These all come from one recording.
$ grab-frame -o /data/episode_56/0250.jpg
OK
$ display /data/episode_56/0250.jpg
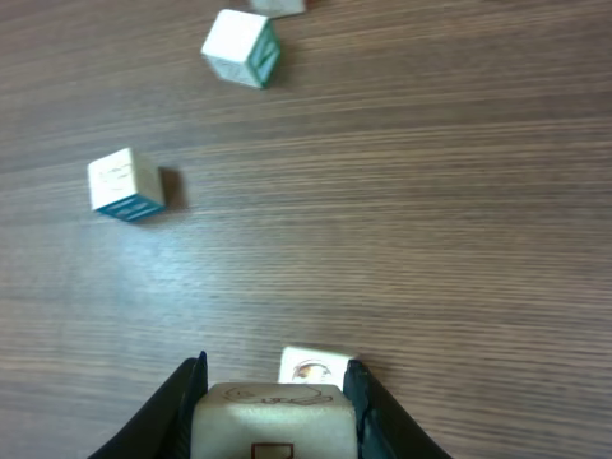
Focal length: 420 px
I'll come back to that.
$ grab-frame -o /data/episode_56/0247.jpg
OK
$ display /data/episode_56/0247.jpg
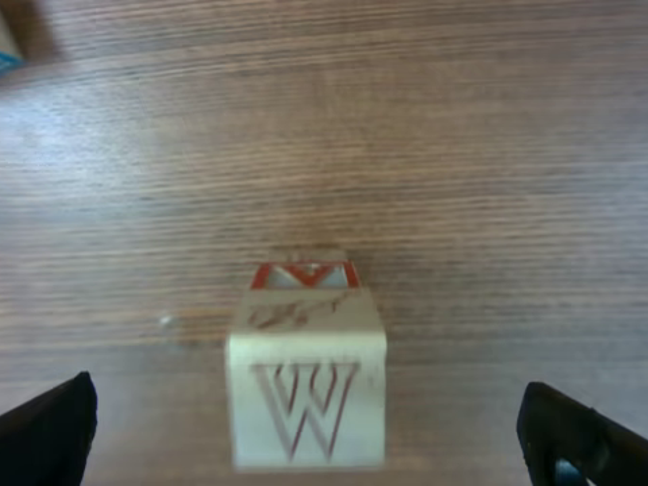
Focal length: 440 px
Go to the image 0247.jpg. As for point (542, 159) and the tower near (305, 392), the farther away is point (542, 159).
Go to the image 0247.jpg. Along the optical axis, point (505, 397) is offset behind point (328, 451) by 0.100m.
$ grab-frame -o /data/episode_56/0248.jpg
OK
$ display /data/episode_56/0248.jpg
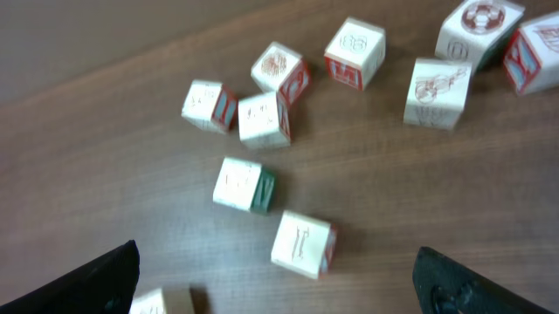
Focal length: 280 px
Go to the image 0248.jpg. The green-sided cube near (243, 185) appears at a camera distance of 0.190m.
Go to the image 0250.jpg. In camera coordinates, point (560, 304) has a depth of 0.194m.
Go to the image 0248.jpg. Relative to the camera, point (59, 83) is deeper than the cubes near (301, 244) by 0.192m.
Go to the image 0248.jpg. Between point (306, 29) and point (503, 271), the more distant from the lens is point (306, 29).
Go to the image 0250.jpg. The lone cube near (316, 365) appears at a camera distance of 0.182m.
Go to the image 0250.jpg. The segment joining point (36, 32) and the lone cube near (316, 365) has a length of 0.341m.
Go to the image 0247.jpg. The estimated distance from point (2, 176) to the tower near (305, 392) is 0.154m.
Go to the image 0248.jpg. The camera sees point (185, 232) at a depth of 0.229m.
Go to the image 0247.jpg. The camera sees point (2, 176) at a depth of 0.163m.
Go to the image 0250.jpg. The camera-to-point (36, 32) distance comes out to 0.318m.
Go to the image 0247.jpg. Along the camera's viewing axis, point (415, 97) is 0.160m out.
